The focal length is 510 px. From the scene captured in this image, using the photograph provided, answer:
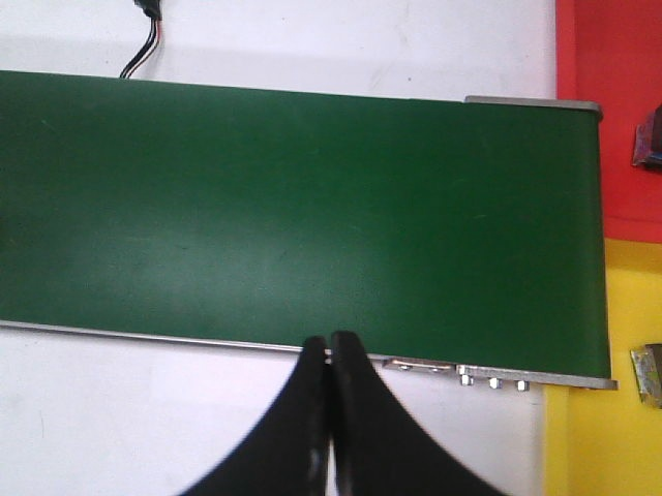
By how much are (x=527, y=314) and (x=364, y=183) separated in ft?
0.361

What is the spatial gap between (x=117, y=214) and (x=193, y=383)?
11.9 centimetres

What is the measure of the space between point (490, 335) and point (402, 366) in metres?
0.048

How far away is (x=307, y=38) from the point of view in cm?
39.5

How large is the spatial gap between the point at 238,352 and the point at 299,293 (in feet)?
0.287

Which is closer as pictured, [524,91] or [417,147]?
[417,147]

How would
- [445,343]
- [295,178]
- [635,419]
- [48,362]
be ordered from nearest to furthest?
[445,343], [295,178], [635,419], [48,362]

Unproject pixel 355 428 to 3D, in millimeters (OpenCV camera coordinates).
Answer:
(4, 29, 77)

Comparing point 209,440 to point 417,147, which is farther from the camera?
point 209,440

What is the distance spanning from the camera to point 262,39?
0.396 meters

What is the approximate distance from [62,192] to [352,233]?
165 millimetres

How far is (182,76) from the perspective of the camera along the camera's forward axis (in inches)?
15.33

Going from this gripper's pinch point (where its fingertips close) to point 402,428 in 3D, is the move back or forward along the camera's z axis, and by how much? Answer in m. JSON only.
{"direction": "back", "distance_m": 0.040}

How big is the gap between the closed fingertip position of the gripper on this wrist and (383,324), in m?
0.151

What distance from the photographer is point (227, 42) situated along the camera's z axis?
39.6 centimetres

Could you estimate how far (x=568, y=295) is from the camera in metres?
0.266

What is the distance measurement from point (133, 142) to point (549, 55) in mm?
302

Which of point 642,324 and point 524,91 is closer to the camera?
point 642,324

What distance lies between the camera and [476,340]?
0.261 meters

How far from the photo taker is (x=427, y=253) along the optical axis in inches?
10.81

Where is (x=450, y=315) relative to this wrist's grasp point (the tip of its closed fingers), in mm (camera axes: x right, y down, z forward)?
(61, 9, 148)

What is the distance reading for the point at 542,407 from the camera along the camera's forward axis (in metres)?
0.315

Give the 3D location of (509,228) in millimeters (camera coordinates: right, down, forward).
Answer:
(99, -4, 277)

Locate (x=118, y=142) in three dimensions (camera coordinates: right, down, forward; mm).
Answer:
(-121, -54, 297)

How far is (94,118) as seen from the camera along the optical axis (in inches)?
11.84

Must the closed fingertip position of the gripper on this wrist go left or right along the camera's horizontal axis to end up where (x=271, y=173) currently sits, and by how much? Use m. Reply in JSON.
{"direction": "left", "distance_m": 0.035}

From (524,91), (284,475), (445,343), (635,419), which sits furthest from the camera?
(524,91)
